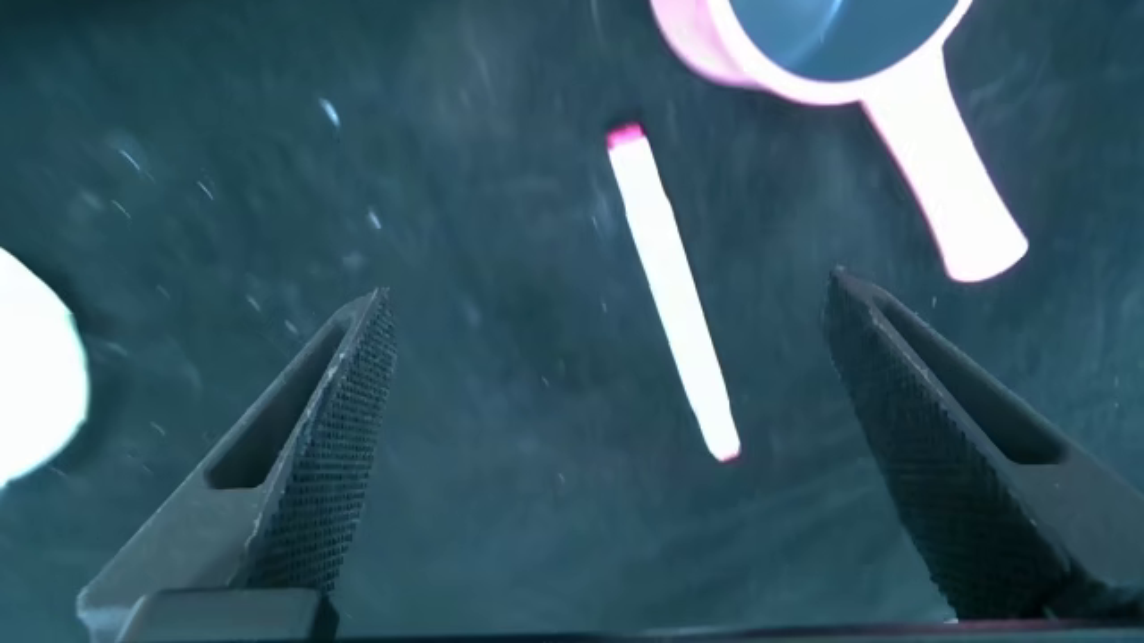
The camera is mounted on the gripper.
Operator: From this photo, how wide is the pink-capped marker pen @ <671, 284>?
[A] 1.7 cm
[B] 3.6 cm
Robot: A
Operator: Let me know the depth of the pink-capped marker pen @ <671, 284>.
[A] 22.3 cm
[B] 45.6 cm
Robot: A
